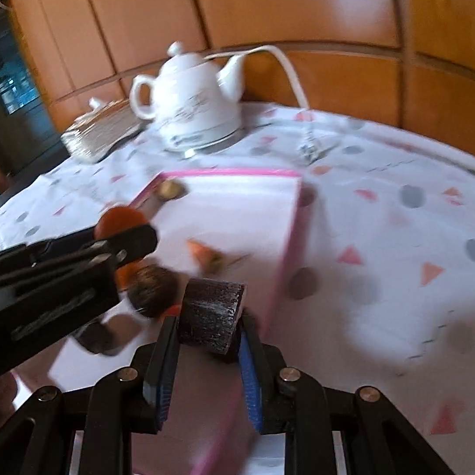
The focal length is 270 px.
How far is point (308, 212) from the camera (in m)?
0.26
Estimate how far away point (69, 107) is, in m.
1.03
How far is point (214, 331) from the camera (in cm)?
10.5
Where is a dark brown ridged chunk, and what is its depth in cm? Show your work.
Position in the image: (213, 309)
Edges: (206, 350), (216, 281)
Size in the image = sqrt((216 - 206)**2 + (350 - 281)**2) = 70 px
Physical size ~ 3.1 cm
Depth = focal length * physical size / size in the image = 270 * 3.1 / 70 = 12.0 cm
